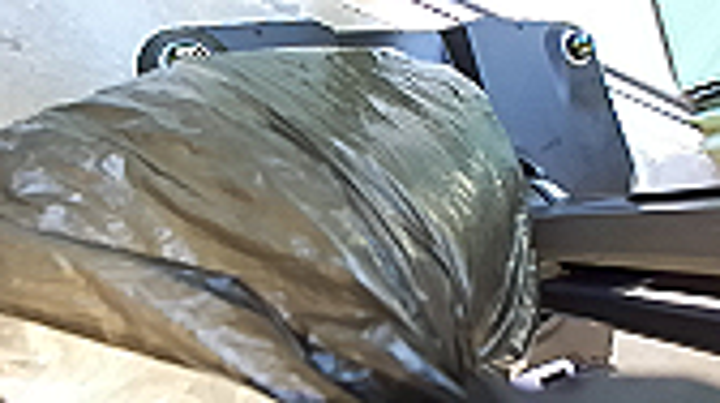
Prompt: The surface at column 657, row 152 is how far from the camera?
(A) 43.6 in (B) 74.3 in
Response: A

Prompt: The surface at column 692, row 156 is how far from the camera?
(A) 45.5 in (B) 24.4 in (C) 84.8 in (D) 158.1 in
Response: A

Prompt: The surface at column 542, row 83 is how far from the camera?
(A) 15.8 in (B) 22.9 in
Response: B

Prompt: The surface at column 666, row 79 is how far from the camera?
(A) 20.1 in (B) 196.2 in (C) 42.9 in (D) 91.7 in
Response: C

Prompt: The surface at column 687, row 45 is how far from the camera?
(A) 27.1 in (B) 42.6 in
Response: B

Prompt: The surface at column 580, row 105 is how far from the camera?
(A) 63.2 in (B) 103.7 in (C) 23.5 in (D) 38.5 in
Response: C

